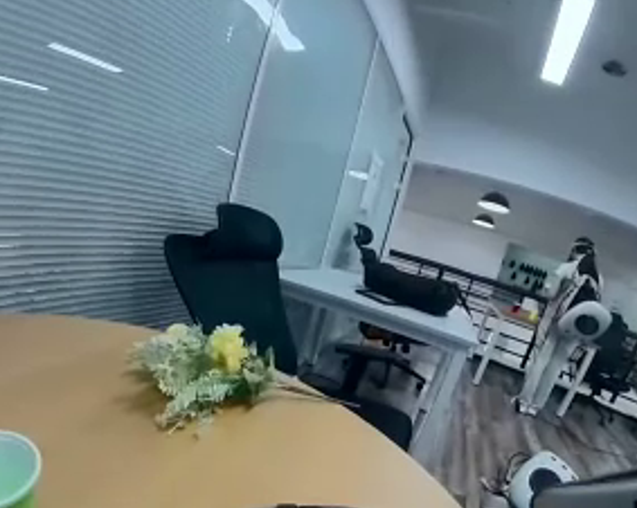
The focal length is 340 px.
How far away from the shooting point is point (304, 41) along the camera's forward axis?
1485mm

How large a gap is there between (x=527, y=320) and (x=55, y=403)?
3.670 m

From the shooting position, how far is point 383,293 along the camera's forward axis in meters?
1.697

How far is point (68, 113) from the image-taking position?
2.189ft

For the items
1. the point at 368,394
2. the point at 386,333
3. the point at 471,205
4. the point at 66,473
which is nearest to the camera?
the point at 66,473

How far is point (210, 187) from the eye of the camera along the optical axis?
45.95 inches

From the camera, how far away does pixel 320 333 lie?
2525 mm

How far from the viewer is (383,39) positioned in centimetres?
227.7

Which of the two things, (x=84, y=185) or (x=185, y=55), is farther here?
(x=185, y=55)

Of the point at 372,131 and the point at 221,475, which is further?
the point at 372,131

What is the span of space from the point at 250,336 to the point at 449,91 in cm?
388.0

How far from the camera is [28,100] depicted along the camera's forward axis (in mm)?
574

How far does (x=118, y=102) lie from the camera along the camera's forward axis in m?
0.778

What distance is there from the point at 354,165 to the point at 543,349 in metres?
2.254

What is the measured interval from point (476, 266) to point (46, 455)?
4692mm

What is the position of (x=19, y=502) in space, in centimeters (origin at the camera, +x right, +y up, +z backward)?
(-16.9, -12.8, -11.4)

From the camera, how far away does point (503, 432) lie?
205.8cm

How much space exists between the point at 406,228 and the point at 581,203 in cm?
213.7

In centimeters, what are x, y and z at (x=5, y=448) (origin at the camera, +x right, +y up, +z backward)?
(-20.7, -11.5, -14.5)

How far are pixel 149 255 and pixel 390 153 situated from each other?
276.6 centimetres

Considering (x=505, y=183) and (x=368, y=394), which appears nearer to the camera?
(x=368, y=394)

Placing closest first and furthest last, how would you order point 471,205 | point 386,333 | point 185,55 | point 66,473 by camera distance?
1. point 66,473
2. point 185,55
3. point 386,333
4. point 471,205

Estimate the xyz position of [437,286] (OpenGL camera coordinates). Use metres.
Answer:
(0.566, -0.140, -1.590)
